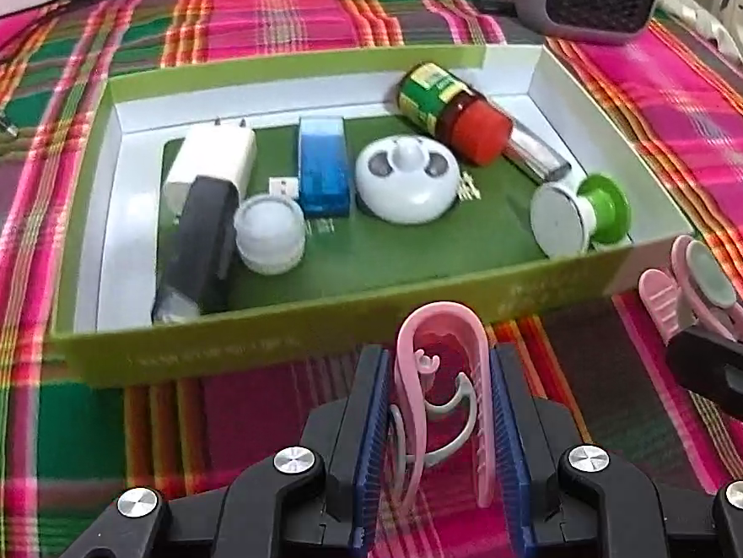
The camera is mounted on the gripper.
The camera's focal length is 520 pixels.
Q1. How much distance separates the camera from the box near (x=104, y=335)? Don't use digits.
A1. Five inches.

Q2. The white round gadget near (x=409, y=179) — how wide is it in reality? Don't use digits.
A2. Two inches.

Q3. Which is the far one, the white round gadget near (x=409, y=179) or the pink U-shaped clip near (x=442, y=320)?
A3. The white round gadget.

